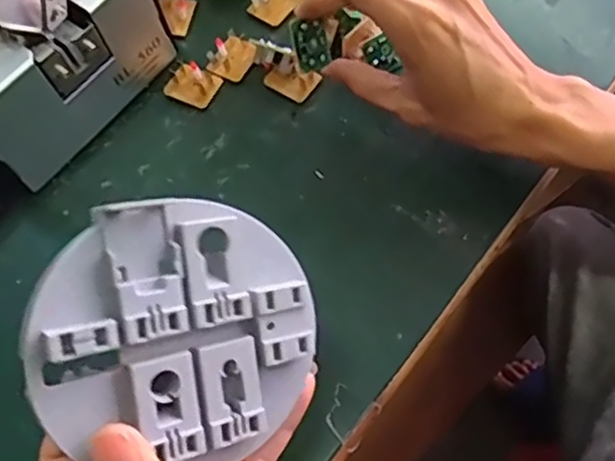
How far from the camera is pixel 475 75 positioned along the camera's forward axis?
0.322 metres

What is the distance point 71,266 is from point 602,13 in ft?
1.231

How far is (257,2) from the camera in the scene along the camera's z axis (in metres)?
0.436

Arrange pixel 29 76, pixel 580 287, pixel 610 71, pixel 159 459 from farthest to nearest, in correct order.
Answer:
pixel 580 287 > pixel 610 71 > pixel 29 76 > pixel 159 459

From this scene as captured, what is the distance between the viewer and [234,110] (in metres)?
0.413

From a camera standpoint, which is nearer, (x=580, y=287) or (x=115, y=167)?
(x=115, y=167)

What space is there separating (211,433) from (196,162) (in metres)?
0.196

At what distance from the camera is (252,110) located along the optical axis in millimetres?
412

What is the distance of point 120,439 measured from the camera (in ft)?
0.742

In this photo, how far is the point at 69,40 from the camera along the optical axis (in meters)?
0.356

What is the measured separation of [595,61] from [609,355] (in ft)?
0.880

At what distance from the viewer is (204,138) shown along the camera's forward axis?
407mm

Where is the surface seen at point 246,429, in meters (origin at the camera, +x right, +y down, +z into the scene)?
(-0.022, 0.075, 0.250)

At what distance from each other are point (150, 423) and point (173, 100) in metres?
0.238

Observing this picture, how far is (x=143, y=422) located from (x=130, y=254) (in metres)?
0.058

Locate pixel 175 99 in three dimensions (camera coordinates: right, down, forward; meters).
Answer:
(-0.080, -0.082, 0.418)

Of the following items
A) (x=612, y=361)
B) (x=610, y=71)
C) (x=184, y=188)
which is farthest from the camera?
(x=612, y=361)

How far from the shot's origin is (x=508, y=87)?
1.068ft

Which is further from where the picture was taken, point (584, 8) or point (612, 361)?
point (612, 361)

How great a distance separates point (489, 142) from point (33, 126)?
0.788 ft

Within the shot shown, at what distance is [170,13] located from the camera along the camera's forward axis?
1.456 feet

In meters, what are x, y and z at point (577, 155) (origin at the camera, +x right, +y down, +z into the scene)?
(0.140, -0.039, 0.324)

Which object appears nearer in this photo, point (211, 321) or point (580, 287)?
point (211, 321)
